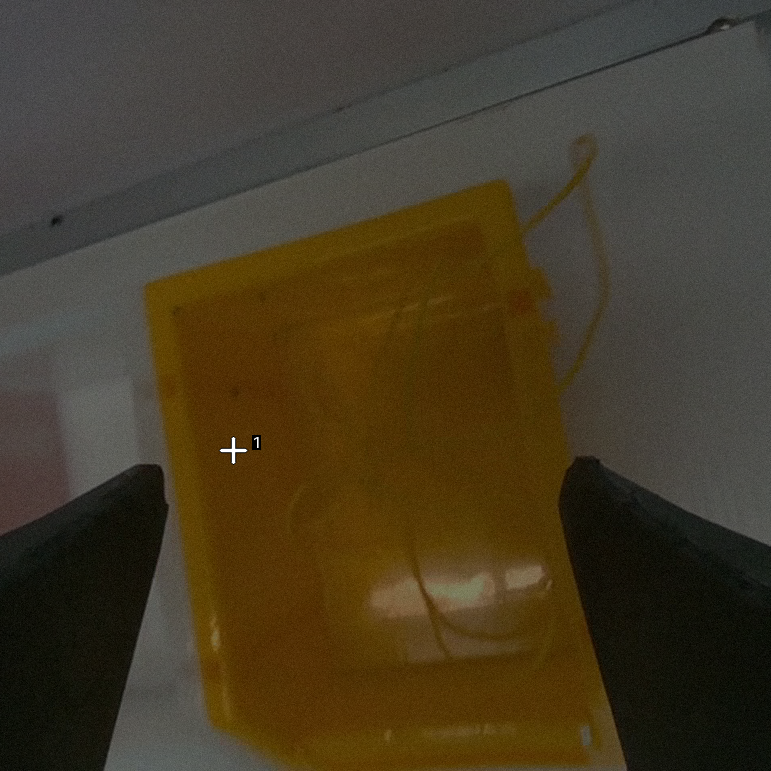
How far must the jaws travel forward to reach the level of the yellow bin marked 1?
5.3 cm
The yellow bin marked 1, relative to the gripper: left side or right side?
left
